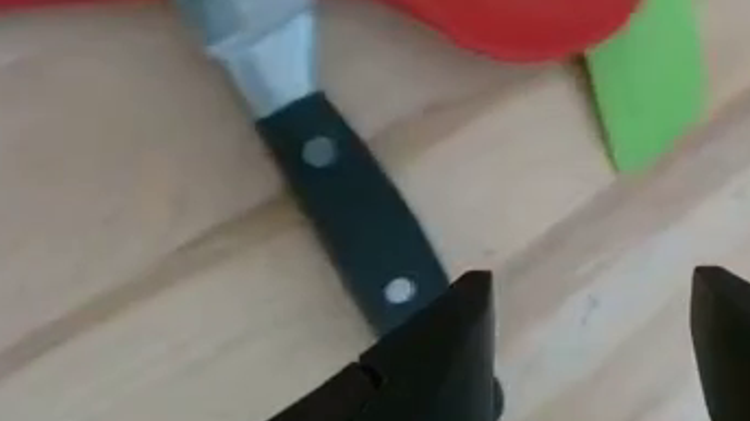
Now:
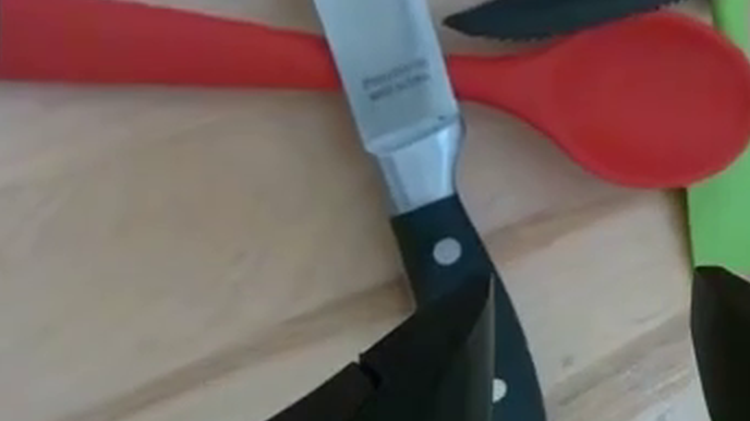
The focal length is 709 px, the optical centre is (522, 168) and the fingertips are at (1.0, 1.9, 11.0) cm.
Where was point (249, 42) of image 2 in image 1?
out of view
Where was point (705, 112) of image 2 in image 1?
out of view
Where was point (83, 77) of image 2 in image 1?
out of view
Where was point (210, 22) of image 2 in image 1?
out of view
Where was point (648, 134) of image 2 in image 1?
[531, 3]
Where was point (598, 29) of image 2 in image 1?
out of view
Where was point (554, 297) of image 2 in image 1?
[463, 192]
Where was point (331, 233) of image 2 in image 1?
[199, 154]
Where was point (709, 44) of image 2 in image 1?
out of view
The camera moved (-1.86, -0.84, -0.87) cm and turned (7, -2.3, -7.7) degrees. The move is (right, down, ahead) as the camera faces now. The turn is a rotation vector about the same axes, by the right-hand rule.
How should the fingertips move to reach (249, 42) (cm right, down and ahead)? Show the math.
Same point in image 1: out of view, so can't triangulate
Depth ≈ 13.6 cm
Right of the camera = (x - centre x) * depth / focal length = (249 - 522) * 13.6 / 709 = -5.2 cm
Down from the camera = (y - centre y) * depth / focal length = (42 - 168) * 13.6 / 709 = -2.4 cm
Offset = (right, down, depth) - fingertips = (-5.2, -2.4, 13.6) - (1.0, 1.9, 11.0) = (-6.2, -4.3, 2.6) cm
If I closed now, would that point be between the fingertips? no
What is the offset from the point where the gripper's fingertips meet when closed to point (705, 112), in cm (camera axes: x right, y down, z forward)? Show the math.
Same point in image 1: out of view, so can't triangulate
Depth ≈ 17.9 cm
Right of the camera = (x - centre x) * depth / focal length = (705 - 522) * 17.9 / 709 = 4.6 cm
Down from the camera = (y - centre y) * depth / focal length = (112 - 168) * 17.9 / 709 = -1.4 cm
Offset = (right, down, depth) - fingertips = (4.6, -1.4, 17.9) - (1.0, 1.9, 11.0) = (3.6, -3.3, 6.9) cm
If I closed now, would that point be between the fingertips? no
